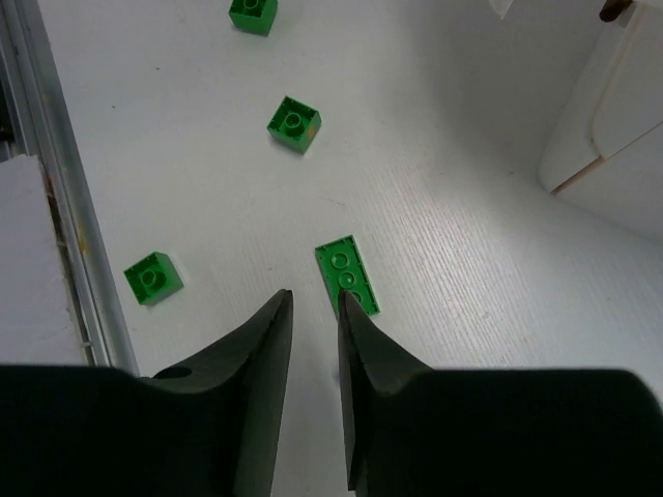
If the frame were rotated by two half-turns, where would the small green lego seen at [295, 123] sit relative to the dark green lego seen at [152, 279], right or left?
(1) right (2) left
(1)
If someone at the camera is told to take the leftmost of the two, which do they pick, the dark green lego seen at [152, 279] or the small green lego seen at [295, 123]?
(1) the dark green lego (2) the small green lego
(1)
